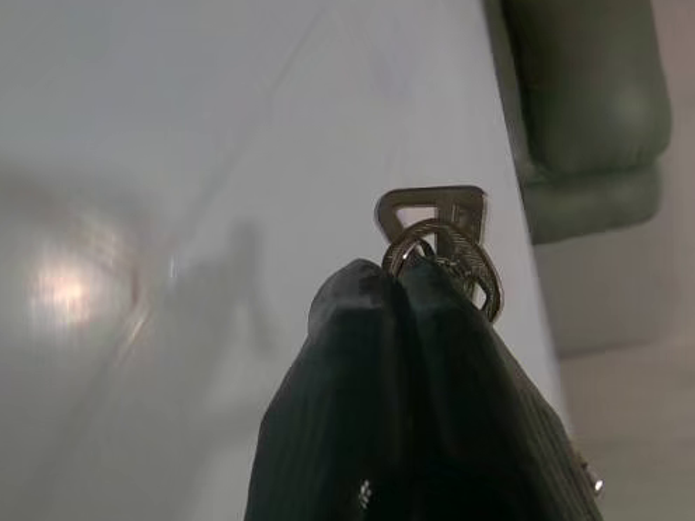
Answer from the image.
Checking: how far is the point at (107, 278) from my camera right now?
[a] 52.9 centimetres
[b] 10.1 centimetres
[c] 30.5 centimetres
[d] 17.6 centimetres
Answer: [d] 17.6 centimetres
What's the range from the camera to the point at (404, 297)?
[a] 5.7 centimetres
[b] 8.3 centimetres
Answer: [b] 8.3 centimetres
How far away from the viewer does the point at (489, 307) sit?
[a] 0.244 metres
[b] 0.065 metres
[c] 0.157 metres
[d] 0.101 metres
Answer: [d] 0.101 metres
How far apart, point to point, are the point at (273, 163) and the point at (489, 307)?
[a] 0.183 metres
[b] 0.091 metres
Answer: [a] 0.183 metres
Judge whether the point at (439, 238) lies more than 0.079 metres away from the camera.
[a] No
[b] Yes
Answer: [b] Yes
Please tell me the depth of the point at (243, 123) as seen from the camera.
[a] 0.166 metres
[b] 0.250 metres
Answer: [b] 0.250 metres
